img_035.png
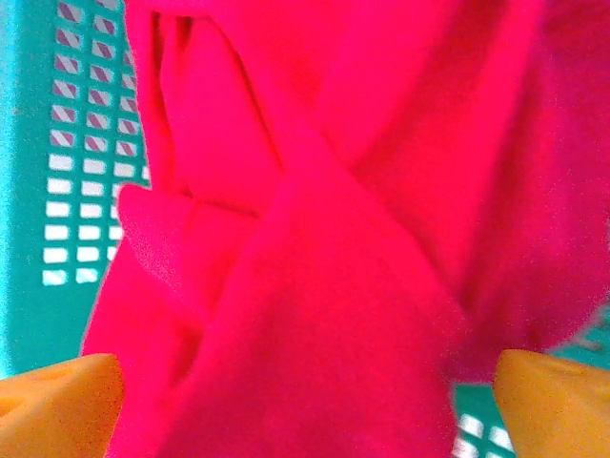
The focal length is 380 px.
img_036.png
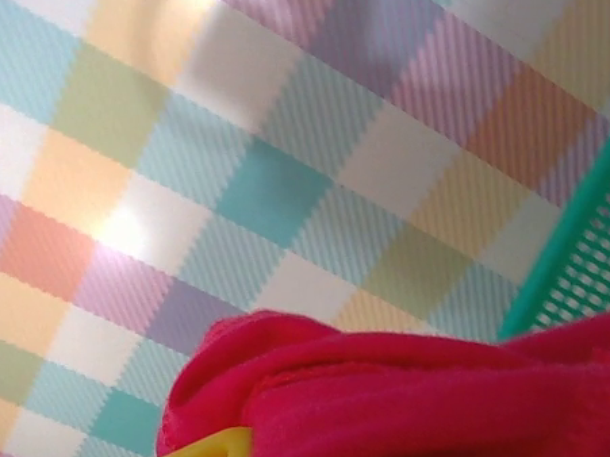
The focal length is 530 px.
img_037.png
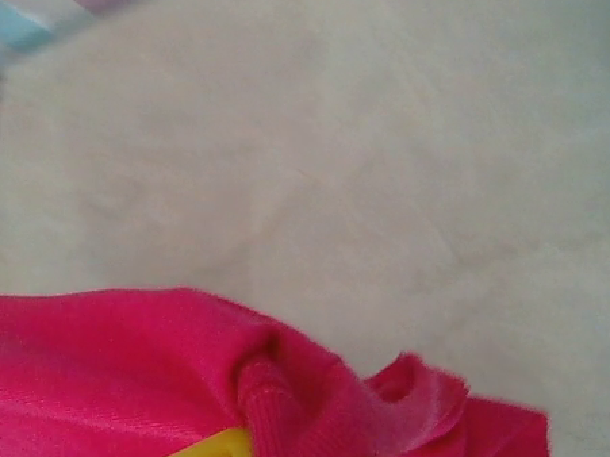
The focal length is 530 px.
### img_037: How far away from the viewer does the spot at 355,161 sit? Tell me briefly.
It's roughly 17.5 in from the lens.

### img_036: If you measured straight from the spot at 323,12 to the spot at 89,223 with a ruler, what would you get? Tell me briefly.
I get 11.9 in.

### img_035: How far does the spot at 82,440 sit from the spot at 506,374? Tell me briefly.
roughly 3.8 in

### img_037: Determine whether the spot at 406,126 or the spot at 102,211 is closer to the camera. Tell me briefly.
It's the spot at 406,126.

